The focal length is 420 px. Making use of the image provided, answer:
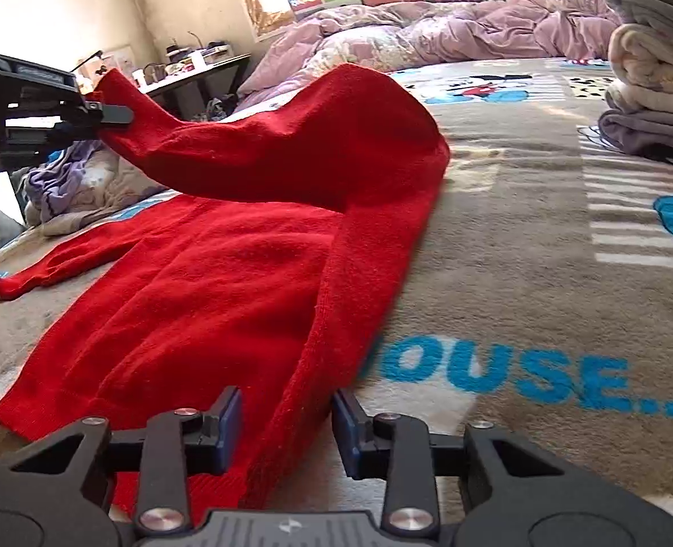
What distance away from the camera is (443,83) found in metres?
0.87

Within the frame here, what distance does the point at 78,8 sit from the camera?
163.4 cm

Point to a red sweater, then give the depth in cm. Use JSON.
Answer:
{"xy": [202, 276], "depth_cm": 29.2}

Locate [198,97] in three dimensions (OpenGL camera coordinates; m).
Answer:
(-0.765, 1.020, -2.187)

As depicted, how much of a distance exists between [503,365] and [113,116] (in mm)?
303

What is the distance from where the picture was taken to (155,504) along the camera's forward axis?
5.6cm

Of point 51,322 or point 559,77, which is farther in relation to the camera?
point 559,77

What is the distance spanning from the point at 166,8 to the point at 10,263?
2.10 m

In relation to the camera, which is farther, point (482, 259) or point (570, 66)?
point (570, 66)

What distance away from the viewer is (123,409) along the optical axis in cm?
19.1

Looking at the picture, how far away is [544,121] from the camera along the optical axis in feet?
1.54

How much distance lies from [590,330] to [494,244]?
9.7cm

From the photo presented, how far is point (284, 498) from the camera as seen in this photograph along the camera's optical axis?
0.14 m

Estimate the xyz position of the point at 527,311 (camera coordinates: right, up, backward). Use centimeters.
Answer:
(9.6, -1.7, -19.6)

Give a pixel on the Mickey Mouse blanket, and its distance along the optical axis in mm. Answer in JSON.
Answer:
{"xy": [548, 276], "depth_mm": 214}

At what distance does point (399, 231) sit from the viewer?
26.3 cm

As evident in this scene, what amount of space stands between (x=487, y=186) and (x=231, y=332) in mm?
246

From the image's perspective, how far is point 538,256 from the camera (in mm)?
233

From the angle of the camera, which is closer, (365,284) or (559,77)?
(365,284)
